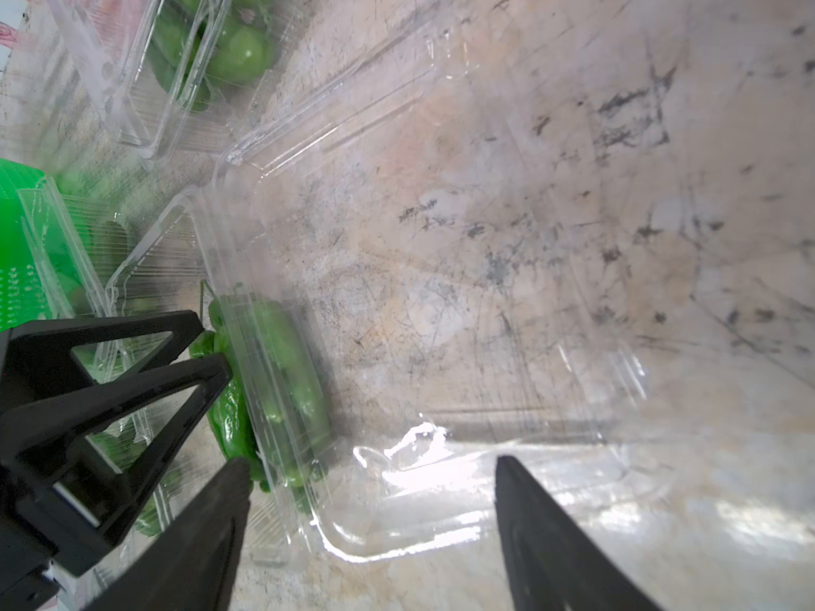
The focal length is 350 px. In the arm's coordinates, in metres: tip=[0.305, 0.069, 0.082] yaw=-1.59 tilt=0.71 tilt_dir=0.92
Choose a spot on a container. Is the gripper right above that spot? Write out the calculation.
Container: at (180, 48)
Going straight down, the gripper lands at: (470, 394)
Error right in the picture ≈ -0.152 m
Error up in the picture ≈ 0.165 m
Picture right, in the arm's axes = (cos(yaw), sin(yaw)) = (cos(-1.59), sin(-1.59)) = (-0.019, -1.000)
Picture up, in the arm's axes = (-sin(yaw), cos(yaw)) = (1.000, -0.019)
Move = error right · picture right + error up · picture up = -0.152 · (-0.019, -1.000) + 0.165 · (1.000, -0.019) = (0.168, 0.149) m
Goal = tip + move = (0.305, 0.069) + (0.168, 0.149) = (0.473, 0.218) m
Distance to move = √(0.168² + 0.149²) = 0.225 m
Lined up (within 0.02 m)? 0.225 ≥ 0.02, so no
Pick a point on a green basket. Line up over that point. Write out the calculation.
Green basket: at (1, 298)
Going straight down, the gripper lands at: (470, 394)
Error right in the picture ≈ -0.410 m
Error up in the picture ≈ 0.020 m
Picture right, in the arm's axes = (cos(yaw), sin(yaw)) = (cos(-1.59), sin(-1.59)) = (-0.019, -1.000)
Picture up, in the arm's axes = (-sin(yaw), cos(yaw)) = (1.000, -0.019)
Move = error right · picture right + error up · picture up = -0.410 · (-0.019, -1.000) + 0.020 · (1.000, -0.019) = (0.028, 0.410) m
Goal = tip + move = (0.305, 0.069) + (0.028, 0.410) = (0.333, 0.479) m
Distance to move = √(0.028² + 0.410²) = 0.411 m
Lined up already (within 0.02 m)? 0.411 ≥ 0.02, so no
